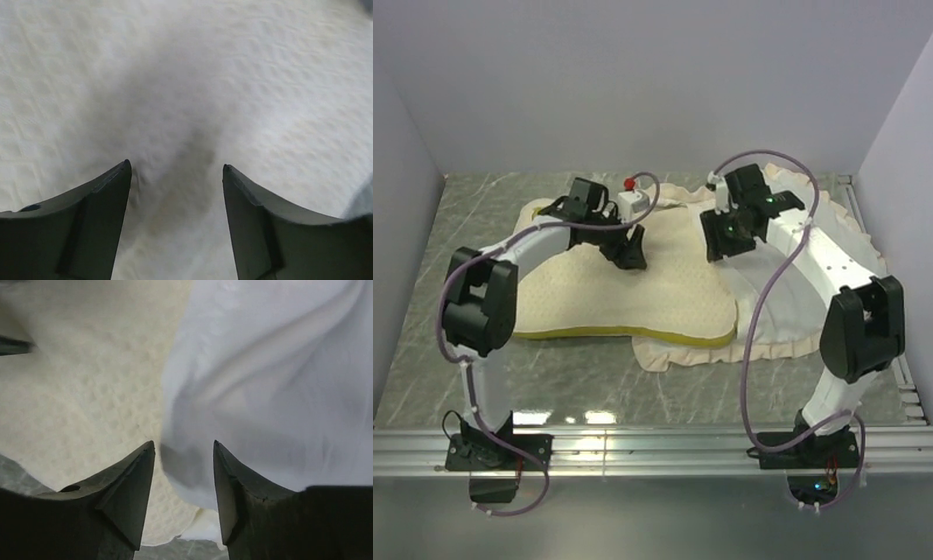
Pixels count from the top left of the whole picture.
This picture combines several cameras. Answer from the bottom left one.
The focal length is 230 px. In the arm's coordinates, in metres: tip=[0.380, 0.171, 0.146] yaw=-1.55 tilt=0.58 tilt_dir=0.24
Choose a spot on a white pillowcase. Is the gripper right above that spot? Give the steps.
White pillowcase: at (274, 367)
Spot straight below the gripper: (192, 427)
Error right in the picture: about 0.061 m
Error up in the picture: about 0.047 m
Picture right, in the arm's axes = (cos(yaw), sin(yaw)) = (cos(-1.55), sin(-1.55)) = (0.021, -1.000)
Picture up, in the arm's axes = (-sin(yaw), cos(yaw)) = (1.000, 0.021)
Move = error right * picture right + error up * picture up = 0.061 * (0.021, -1.000) + 0.047 * (1.000, 0.021) = (0.048, -0.060) m
Goal = tip + move = (0.380, 0.171) + (0.048, -0.060) = (0.428, 0.111) m
Length of the move = sqrt(0.048^2 + (-0.060)^2) = 0.077 m
Lined up (within 0.02 m)? 0.077 >= 0.02, so no
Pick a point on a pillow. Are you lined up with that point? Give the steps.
Pillow: at (81, 397)
Spot straight below the gripper: (192, 427)
Error right in the picture: about -0.101 m
Error up in the picture: about 0.020 m
Picture right, in the arm's axes = (cos(yaw), sin(yaw)) = (cos(-1.55), sin(-1.55)) = (0.021, -1.000)
Picture up, in the arm's axes = (-sin(yaw), cos(yaw)) = (1.000, 0.021)
Move = error right * picture right + error up * picture up = -0.101 * (0.021, -1.000) + 0.020 * (1.000, 0.021) = (0.018, 0.101) m
Goal = tip + move = (0.380, 0.171) + (0.018, 0.101) = (0.398, 0.272) m
Length of the move = sqrt(0.018^2 + 0.101^2) = 0.103 m
Lined up (within 0.02 m)? 0.103 >= 0.02, so no
